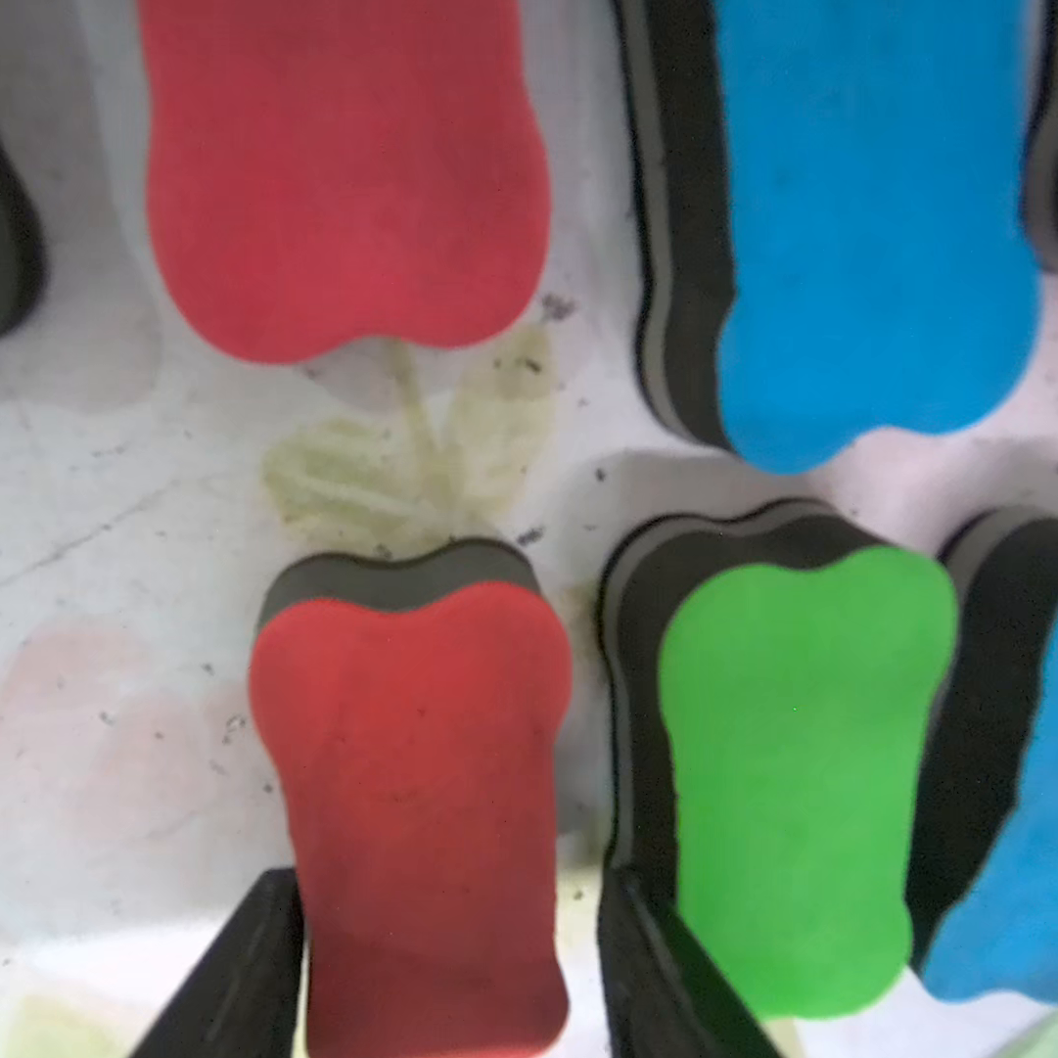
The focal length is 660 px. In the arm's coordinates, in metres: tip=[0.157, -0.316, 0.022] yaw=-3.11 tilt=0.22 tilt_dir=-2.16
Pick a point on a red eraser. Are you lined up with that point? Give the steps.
Red eraser: at (420, 804)
Going straight down, the gripper lands at: (452, 906)
Error right in the picture ≈ -0.004 m
Error up in the picture ≈ 0.022 m
Picture right, in the arm's axes = (cos(yaw), sin(yaw)) = (cos(-3.11), sin(-3.11)) = (-1.000, -0.032)
Picture up, in the arm's axes = (-sin(yaw), cos(yaw)) = (0.032, -1.000)
Move = error right × picture right + error up × picture up = -0.004 × (-1.000, -0.032) + 0.022 × (0.032, -1.000) = (0.005, -0.022) m
Target = tip + move = (0.157, -0.316) + (0.005, -0.022) = (0.162, -0.338) m
Length of the move = √(0.005² + (-0.022)²) = 0.023 m
Lined up (within 0.02 m)? 0.023 ≥ 0.02, so no
